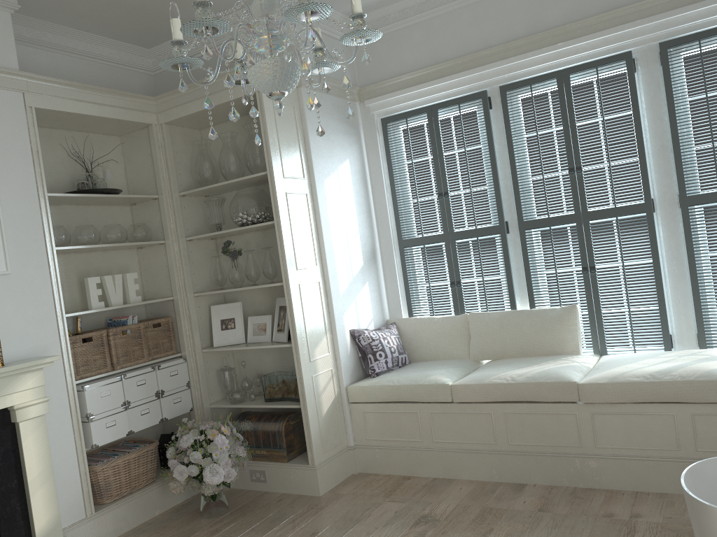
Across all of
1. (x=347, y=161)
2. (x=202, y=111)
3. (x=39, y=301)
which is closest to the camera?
(x=39, y=301)

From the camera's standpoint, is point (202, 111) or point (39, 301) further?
point (202, 111)

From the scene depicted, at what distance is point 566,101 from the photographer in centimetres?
413

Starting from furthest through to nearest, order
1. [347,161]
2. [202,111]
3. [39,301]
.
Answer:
1. [347,161]
2. [202,111]
3. [39,301]

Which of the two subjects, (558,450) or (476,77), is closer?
(558,450)

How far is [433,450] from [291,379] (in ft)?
3.44

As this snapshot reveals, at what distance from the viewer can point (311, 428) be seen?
400 centimetres

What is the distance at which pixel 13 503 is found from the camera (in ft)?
10.5

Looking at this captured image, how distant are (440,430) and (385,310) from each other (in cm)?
121

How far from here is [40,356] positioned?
3.51 metres

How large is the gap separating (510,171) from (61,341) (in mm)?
3138

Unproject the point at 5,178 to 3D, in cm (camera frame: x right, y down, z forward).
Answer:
(-197, -50, 346)

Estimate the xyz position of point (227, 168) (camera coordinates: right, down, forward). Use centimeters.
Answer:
(-92, -70, 435)

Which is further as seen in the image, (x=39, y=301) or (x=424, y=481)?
(x=424, y=481)

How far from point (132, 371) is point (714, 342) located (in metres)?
3.68

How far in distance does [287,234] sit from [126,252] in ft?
4.45

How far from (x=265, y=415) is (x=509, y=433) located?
1662mm

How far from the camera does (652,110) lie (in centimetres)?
393

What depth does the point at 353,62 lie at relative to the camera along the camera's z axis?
195 inches

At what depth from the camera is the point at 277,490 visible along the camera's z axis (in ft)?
13.6

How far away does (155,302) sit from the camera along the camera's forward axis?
4582 mm

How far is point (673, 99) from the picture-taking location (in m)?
3.81

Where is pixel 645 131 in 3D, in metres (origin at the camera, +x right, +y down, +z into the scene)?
(1.84, -0.88, 3.98)
